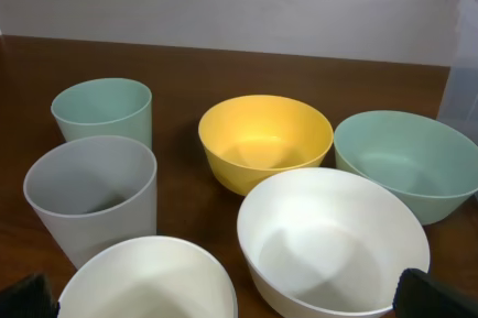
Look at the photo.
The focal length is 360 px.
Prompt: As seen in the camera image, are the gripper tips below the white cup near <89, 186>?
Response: yes

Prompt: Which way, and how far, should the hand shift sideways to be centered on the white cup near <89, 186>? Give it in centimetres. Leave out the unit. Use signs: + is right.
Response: -10.1

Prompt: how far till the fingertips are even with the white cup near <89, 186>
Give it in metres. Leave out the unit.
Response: 0.154

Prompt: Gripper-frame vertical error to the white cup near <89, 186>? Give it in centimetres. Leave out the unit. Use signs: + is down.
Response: 5.7

